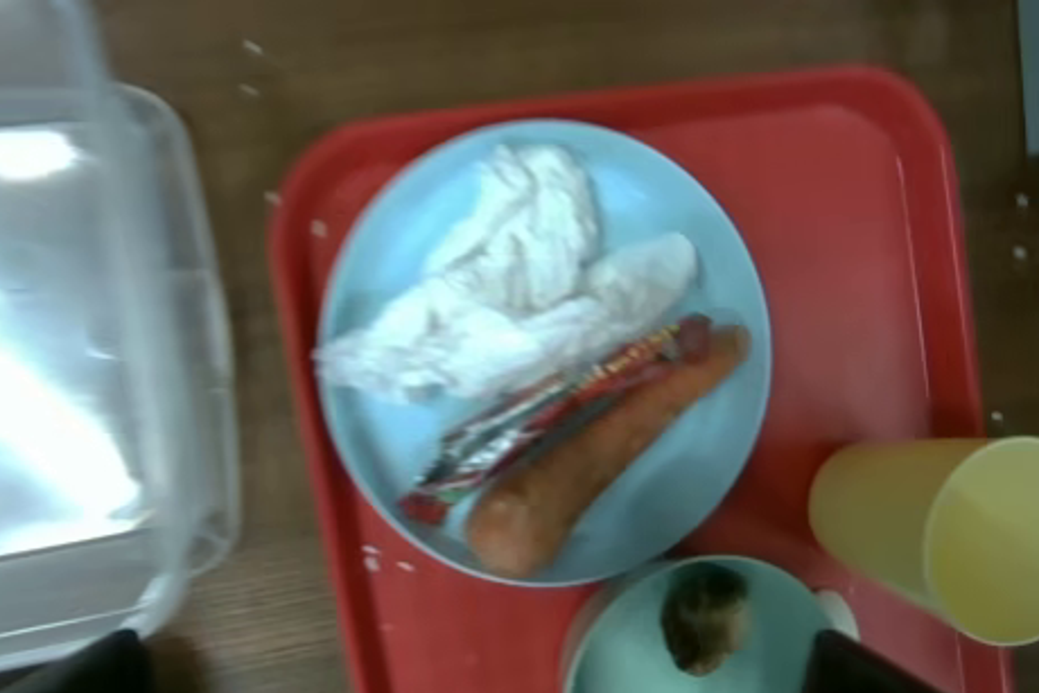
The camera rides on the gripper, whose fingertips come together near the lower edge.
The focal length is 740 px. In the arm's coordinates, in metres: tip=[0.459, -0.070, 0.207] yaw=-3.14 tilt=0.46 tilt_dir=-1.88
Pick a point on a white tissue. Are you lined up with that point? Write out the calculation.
White tissue: pixel (518, 308)
Spot straight below the gripper: (406, 484)
Gap right in the image: about 0.042 m
Gap up in the image: about 0.068 m
Image right, in the arm's axes = (cos(yaw), sin(yaw)) = (cos(-3.14), sin(-3.14)) = (-1.000, -0.002)
Image up, in the arm's axes = (-sin(yaw), cos(yaw)) = (0.002, -1.000)
Move = gap right * image right + gap up * image up = 0.042 * (-1.000, -0.002) + 0.068 * (0.002, -1.000) = (-0.042, -0.068) m
Goal = tip + move = (0.459, -0.070) + (-0.042, -0.068) = (0.417, -0.138) m
Distance to move = sqrt((-0.042)^2 + (-0.068)^2) = 0.080 m
Lined up (within 0.02 m)? 0.080 >= 0.02, so no
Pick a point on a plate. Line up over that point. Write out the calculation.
Plate: pixel (669, 488)
Spot straight below the gripper: (406, 484)
Gap right in the image: about 0.113 m
Gap up in the image: about -0.004 m
Image right, in the arm's axes = (cos(yaw), sin(yaw)) = (cos(-3.14), sin(-3.14)) = (-1.000, -0.002)
Image up, in the arm's axes = (-sin(yaw), cos(yaw)) = (0.002, -1.000)
Move = gap right * image right + gap up * image up = 0.113 * (-1.000, -0.002) + (-0.004) * (0.002, -1.000) = (-0.113, 0.004) m
Goal = tip + move = (0.459, -0.070) + (-0.113, 0.004) = (0.346, -0.066) m
Distance to move = sqrt((-0.113)^2 + 0.004^2) = 0.113 m
Already lined up (within 0.02 m)? 0.113 >= 0.02, so no
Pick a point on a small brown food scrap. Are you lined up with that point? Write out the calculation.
Small brown food scrap: pixel (703, 608)
Spot straight below the gripper: (406, 484)
Gap right in the image: about 0.122 m
Gap up in the image: about -0.052 m
Image right, in the arm's axes = (cos(yaw), sin(yaw)) = (cos(-3.14), sin(-3.14)) = (-1.000, -0.002)
Image up, in the arm's axes = (-sin(yaw), cos(yaw)) = (0.002, -1.000)
Move = gap right * image right + gap up * image up = 0.122 * (-1.000, -0.002) + (-0.052) * (0.002, -1.000) = (-0.122, 0.052) m
Goal = tip + move = (0.459, -0.070) + (-0.122, 0.052) = (0.337, -0.018) m
Distance to move = sqrt((-0.122)^2 + 0.052^2) = 0.133 m
Lined up (within 0.02 m)? 0.133 >= 0.02, so no
